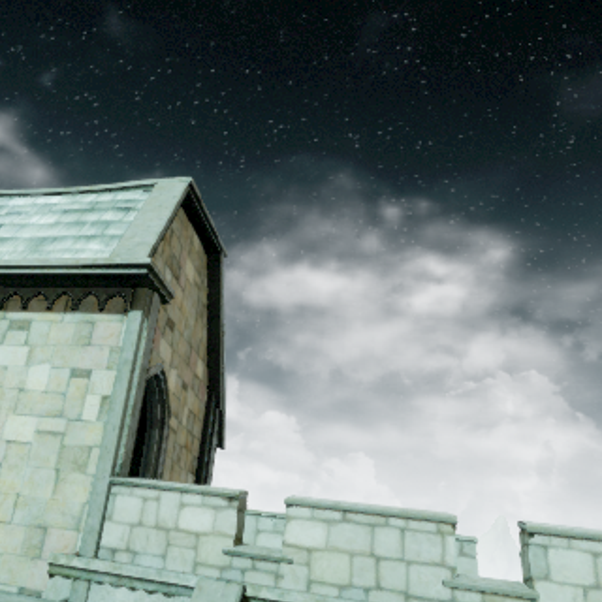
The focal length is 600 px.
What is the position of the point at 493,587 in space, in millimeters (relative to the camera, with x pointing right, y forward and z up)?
(2376, 8372, -3712)

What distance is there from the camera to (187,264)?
550 inches

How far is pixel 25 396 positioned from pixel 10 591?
127 inches

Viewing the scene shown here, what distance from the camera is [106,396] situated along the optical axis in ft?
33.4

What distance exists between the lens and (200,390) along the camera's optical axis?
1508 cm

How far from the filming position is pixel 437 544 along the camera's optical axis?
869cm

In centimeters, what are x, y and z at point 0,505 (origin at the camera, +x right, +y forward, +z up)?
(-512, 951, -348)

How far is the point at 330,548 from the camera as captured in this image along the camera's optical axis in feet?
28.8

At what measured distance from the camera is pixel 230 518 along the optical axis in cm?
910

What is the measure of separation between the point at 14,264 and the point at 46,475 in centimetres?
400

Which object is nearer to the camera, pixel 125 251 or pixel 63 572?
pixel 63 572

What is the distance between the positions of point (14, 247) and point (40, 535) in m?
5.59

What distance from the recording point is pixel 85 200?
42.3ft

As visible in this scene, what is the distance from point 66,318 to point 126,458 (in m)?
2.97

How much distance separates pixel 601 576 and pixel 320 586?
11.4ft

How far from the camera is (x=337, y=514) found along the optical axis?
8960 mm

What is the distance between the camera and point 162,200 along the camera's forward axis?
12.3 meters

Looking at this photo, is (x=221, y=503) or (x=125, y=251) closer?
(x=221, y=503)

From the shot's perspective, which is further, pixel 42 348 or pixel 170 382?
pixel 170 382

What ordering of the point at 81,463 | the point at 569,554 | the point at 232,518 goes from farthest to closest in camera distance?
the point at 81,463 > the point at 232,518 > the point at 569,554

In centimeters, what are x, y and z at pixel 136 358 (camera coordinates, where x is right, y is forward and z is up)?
(-301, 1043, -104)

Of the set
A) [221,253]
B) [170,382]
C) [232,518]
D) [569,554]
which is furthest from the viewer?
[221,253]

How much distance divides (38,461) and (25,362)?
1.97m
